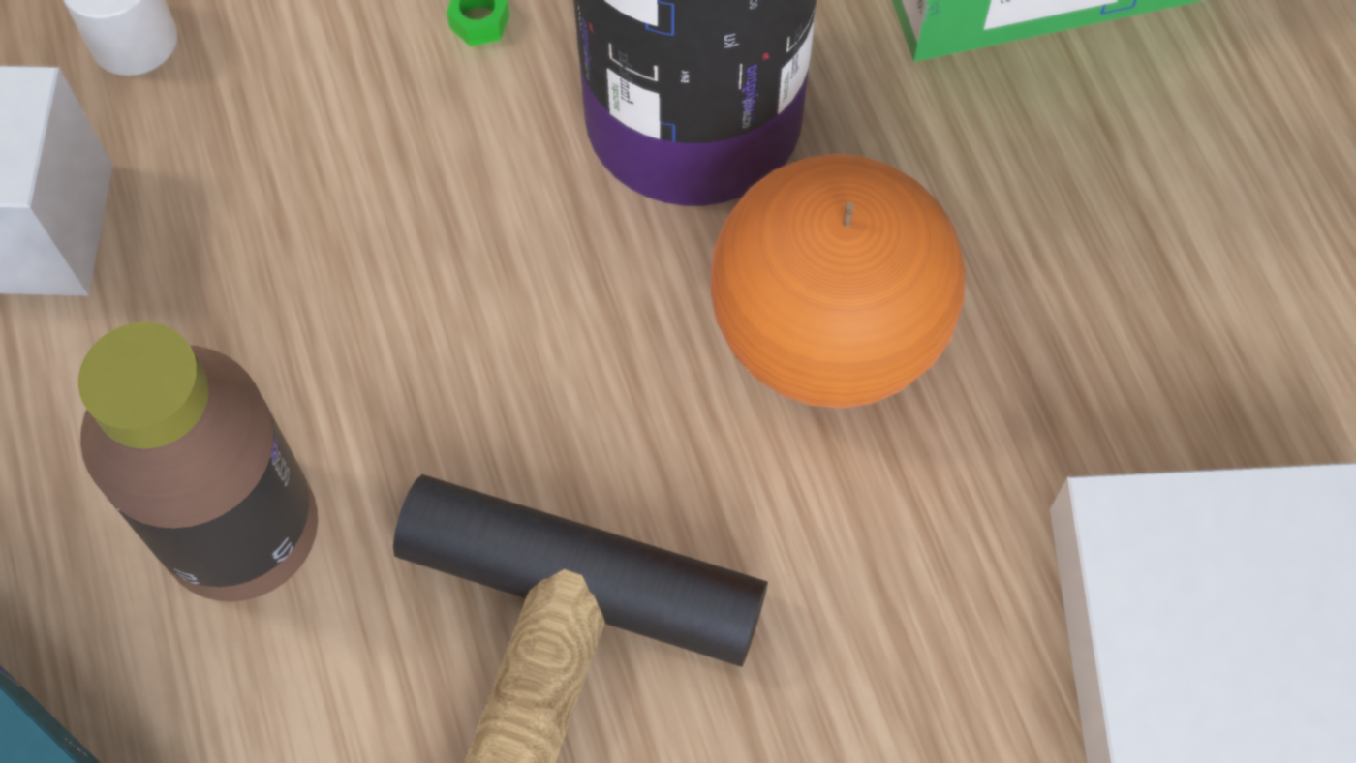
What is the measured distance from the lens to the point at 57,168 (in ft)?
1.83

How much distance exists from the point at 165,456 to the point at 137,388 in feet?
0.07

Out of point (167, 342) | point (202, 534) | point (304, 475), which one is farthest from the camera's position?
point (304, 475)

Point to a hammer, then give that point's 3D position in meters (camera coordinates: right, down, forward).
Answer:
(567, 603), at (-0.032, 0.065, 0.519)

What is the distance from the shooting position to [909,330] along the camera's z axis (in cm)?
52.0

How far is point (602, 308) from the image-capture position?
0.59 meters

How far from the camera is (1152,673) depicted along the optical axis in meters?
0.51

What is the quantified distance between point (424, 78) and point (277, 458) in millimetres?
179

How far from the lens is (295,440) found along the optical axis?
22.37 inches

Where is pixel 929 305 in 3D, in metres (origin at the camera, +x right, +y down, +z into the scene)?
(0.074, -0.022, 0.522)

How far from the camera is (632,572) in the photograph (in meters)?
0.52

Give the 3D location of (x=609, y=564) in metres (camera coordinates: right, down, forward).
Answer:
(-0.020, 0.054, 0.523)

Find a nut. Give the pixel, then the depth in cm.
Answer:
(478, 27), 62.1 cm

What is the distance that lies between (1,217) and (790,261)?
24.0 centimetres

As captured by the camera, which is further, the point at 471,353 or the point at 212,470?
the point at 471,353

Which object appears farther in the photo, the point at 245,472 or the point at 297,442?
the point at 297,442

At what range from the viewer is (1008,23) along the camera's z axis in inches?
24.35

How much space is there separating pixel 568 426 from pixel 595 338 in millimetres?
32

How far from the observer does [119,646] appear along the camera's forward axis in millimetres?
540
